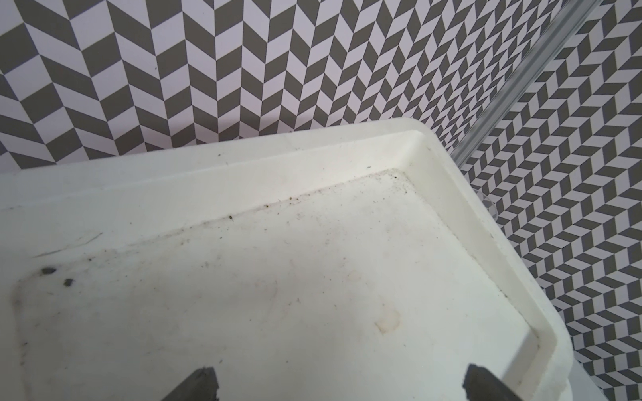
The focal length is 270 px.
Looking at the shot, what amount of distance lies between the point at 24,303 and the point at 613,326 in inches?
32.16

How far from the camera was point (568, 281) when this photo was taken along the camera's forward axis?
55.0 cm

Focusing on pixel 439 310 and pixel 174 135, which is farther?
pixel 174 135

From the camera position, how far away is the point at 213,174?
5.12 inches

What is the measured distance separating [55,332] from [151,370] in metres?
0.04

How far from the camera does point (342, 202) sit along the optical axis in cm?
18.9

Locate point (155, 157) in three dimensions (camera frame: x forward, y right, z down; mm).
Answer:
(119, -72, -17)

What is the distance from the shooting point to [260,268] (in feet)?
0.47

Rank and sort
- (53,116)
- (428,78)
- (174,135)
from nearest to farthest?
1. (53,116)
2. (174,135)
3. (428,78)

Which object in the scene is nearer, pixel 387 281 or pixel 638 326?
pixel 387 281

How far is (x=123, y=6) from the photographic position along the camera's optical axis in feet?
0.72

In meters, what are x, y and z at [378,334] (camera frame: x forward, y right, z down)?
(0.146, 0.032, 0.071)

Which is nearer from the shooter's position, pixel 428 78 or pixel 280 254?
pixel 280 254

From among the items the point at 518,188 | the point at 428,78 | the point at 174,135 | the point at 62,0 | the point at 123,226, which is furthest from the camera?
the point at 518,188

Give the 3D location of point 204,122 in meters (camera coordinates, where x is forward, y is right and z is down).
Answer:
(0.321, -0.136, -0.084)

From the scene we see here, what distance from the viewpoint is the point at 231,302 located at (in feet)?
0.43

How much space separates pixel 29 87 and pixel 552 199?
31.27 inches

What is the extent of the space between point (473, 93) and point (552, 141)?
18.3cm

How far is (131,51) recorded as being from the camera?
240 millimetres

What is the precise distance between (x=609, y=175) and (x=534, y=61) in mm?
244

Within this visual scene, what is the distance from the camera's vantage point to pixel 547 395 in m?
0.14

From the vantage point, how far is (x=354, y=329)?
14.4 centimetres

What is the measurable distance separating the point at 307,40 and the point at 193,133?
0.17 meters
